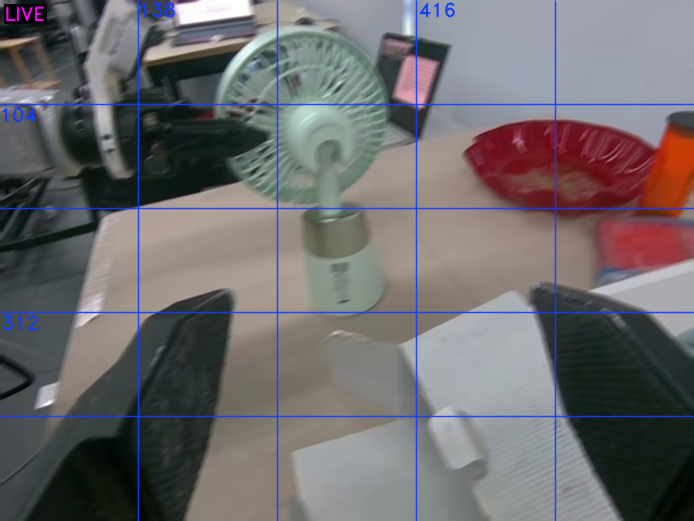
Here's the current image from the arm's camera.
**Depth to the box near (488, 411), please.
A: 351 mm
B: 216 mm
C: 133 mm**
B

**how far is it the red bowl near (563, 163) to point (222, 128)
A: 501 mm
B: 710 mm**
A

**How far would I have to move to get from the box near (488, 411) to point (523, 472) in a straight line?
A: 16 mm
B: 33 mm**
B

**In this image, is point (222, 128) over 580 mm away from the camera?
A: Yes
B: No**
B

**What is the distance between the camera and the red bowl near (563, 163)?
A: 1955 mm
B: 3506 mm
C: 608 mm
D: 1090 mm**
C

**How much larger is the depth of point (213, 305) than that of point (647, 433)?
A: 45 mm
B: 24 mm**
B

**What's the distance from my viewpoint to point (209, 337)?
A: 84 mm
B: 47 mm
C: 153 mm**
A

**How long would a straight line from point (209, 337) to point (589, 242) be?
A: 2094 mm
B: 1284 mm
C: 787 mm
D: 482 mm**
D

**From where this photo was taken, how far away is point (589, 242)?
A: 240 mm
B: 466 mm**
B

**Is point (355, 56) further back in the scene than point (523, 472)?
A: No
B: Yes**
B

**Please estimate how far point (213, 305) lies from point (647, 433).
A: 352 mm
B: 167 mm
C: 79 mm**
C

